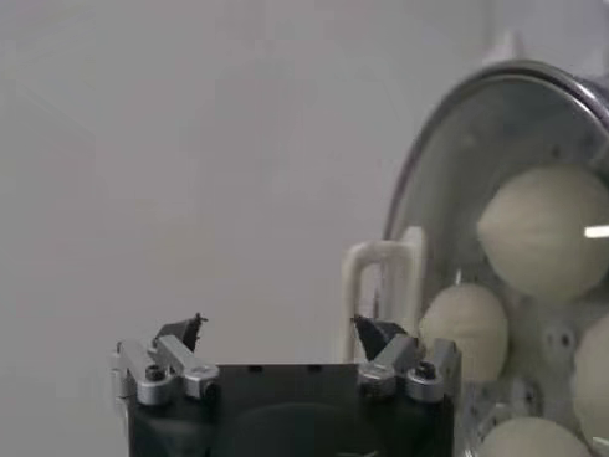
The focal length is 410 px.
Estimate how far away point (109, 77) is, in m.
0.577
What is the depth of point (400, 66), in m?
0.604
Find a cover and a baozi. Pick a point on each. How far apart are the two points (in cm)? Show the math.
Cover: at (503, 92), depth ≈ 23.8 cm
Baozi: at (547, 232), depth ≈ 21.4 cm
Gap across the image ≈ 8.3 cm
Depth gap = 23.8 - 21.4 = 2.4 cm
Distance = √(gap across the image² + depth gap²) = √(8.3² + 2.4²) = 8.6 cm
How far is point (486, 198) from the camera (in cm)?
30.6
